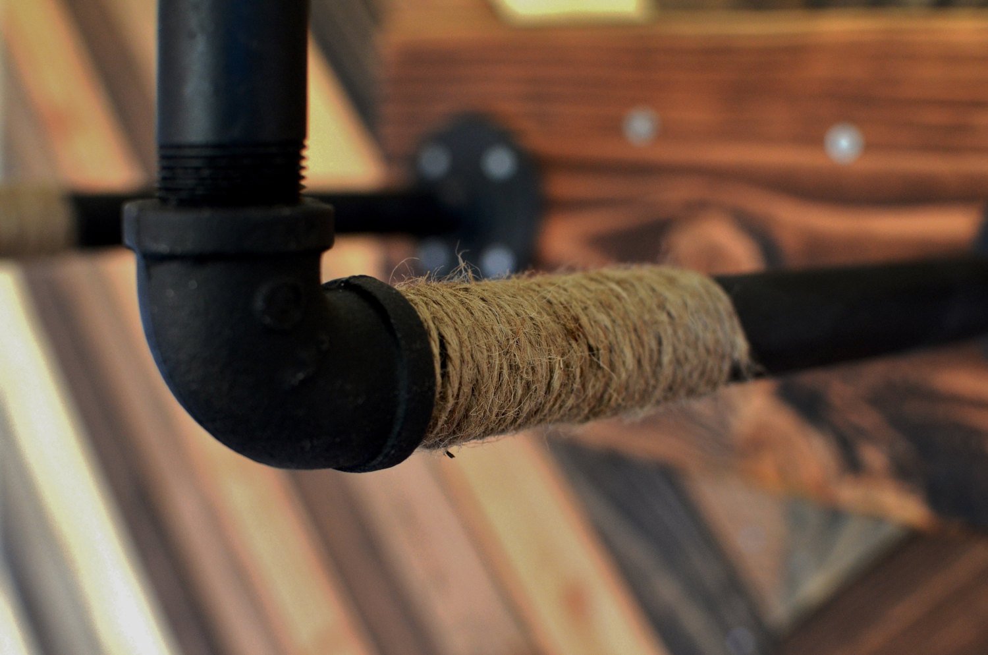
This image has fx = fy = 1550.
what depth is the black iron pipe near (345,209) at
(Unit: inches) Just the number.
Answer:
28.7
what depth is the metal bracket near (480,198) at
(Unit: inches) Just the number.
Answer:
31.9
what depth is the spot at (653,303) at
(Unit: inches) Just the number.
Answer:
19.8
what depth is the spot at (735,24) at
(Unit: inches) Just the number.
Answer:
29.7
what depth is the spot at (253,379) at
(Unit: inches) Just the number.
Answer:
17.8
what depth is the spot at (644,247) at
(Unit: inches) Just the number.
Answer:
31.1
